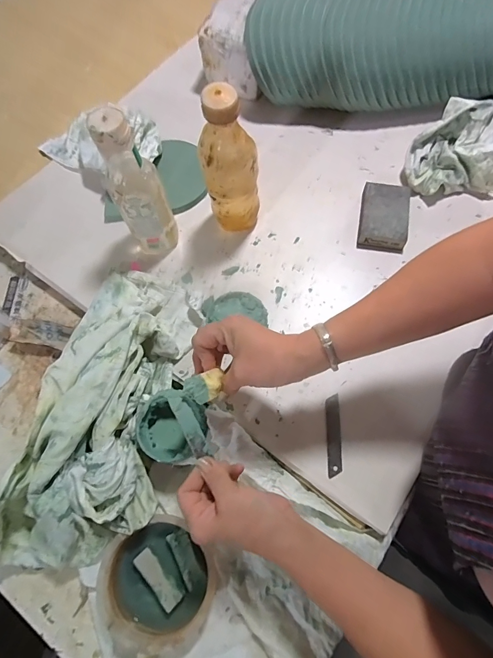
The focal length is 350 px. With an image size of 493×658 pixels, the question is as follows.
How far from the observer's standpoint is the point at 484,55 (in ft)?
1.751

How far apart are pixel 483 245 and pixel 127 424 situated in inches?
16.09

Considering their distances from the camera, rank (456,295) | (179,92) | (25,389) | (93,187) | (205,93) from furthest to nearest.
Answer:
(179,92) → (93,187) → (25,389) → (205,93) → (456,295)

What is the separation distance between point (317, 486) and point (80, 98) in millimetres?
802

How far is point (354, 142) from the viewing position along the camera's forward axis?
0.610 m

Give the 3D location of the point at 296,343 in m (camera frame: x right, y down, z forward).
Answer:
(0.048, 0.014, 0.333)

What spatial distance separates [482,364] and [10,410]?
577 mm

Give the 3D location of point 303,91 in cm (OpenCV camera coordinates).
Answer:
(9.5, -38.9, 58.6)

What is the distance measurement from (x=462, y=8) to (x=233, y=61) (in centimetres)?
36.6

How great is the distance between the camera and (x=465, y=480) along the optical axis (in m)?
0.256

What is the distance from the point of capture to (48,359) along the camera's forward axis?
1.748 feet

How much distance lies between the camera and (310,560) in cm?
30.9

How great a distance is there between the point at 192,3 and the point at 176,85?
0.979 ft

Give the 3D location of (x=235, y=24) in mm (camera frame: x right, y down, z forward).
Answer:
(-15, -491, 586)

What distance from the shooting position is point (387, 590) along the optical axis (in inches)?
12.31

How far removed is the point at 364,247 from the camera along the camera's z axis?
0.533 meters

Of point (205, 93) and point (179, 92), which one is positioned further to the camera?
point (179, 92)

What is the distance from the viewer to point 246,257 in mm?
543

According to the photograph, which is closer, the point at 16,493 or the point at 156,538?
the point at 16,493

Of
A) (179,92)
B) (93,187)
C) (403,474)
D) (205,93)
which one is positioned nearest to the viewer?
(205,93)

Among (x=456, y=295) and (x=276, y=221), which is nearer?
(x=456, y=295)

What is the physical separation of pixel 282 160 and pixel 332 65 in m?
0.154

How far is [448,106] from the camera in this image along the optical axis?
1.766ft
